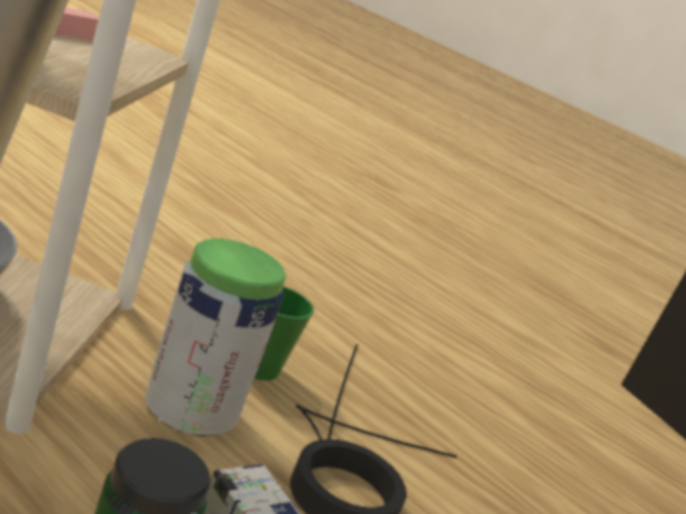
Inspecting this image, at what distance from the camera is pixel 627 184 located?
2.465m

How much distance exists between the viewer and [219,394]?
0.722 metres

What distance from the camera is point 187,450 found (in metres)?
0.519

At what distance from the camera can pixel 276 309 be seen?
0.718 meters

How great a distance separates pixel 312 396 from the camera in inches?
34.13

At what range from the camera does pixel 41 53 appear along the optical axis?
1.128 feet
